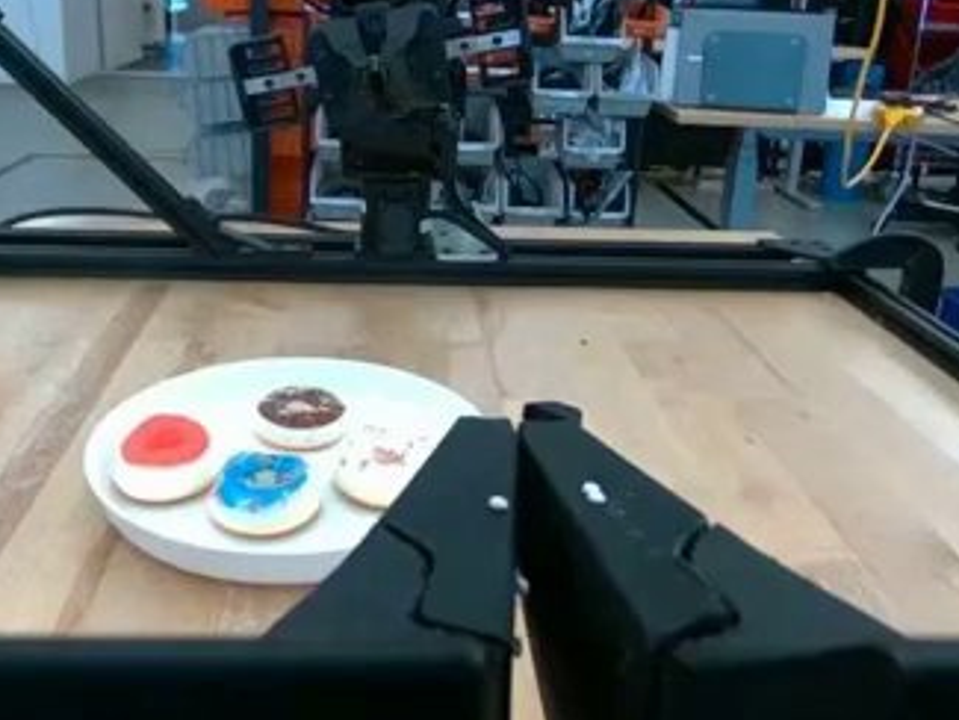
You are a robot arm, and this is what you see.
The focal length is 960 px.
Input: Relative to where the hand is now, is the big blue donut left or right?
Output: left
Input: Relative to where the hand is now, is the white plate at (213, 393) left or right?
Output: left
Input: Along the approach direction, how far must the gripper still advance to reach the big blue donut?
Output: 27.9cm
Input: Determine the axial distance between the fingertips and the white plate.
Output: 36.6cm
